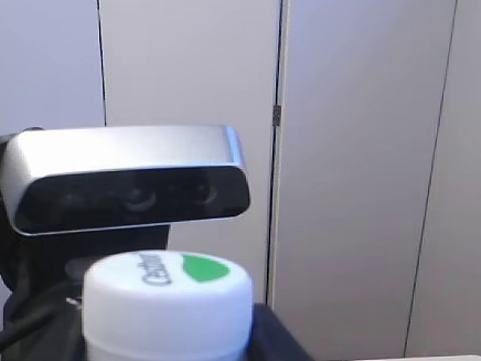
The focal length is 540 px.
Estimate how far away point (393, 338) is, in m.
1.502
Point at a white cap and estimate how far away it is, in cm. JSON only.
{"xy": [167, 315], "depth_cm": 8.9}
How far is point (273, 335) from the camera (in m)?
0.098
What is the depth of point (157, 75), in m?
1.187
